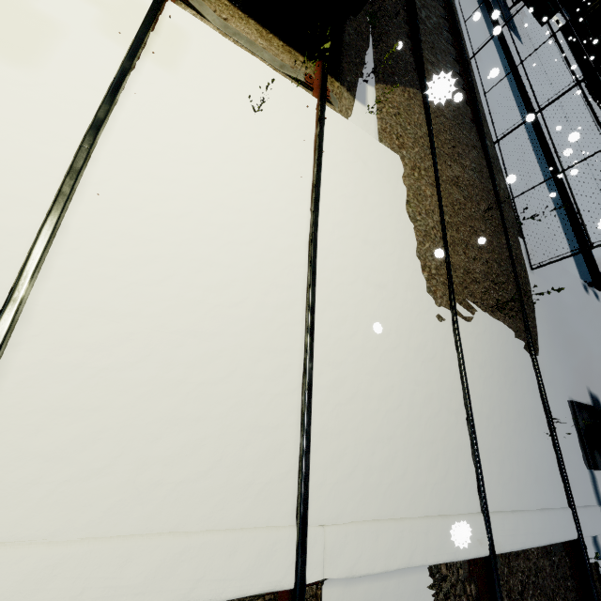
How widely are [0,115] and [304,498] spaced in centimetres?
357

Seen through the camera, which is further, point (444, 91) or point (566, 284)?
point (566, 284)

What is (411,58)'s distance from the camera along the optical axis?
6688mm

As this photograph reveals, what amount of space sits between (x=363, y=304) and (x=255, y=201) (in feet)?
5.35

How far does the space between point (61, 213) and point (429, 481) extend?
398 cm

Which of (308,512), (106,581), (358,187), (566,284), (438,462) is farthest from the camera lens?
(566,284)

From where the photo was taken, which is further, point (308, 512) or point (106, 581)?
point (308, 512)

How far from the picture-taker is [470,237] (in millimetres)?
5277

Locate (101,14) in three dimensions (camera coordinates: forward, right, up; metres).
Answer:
(2.86, -1.89, 2.72)

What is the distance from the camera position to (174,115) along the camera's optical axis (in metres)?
2.92

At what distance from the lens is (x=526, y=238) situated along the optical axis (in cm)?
739

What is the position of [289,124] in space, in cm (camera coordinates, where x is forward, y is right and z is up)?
(377, -14, 221)

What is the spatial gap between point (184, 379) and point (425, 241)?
3837 millimetres

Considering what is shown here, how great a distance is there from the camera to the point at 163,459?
1.99 metres

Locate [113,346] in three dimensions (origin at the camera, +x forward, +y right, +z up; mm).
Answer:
(2037, -1270, -309)

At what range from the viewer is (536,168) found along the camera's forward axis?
36.1 feet

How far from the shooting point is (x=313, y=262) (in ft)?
10.2

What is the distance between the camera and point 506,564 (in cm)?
348

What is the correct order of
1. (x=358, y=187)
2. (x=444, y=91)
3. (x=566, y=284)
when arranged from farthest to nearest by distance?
(x=566, y=284), (x=358, y=187), (x=444, y=91)

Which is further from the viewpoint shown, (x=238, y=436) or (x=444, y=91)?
(x=238, y=436)

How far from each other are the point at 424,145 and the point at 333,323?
435cm

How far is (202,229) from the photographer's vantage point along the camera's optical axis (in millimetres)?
2693

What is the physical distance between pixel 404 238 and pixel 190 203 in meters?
2.93
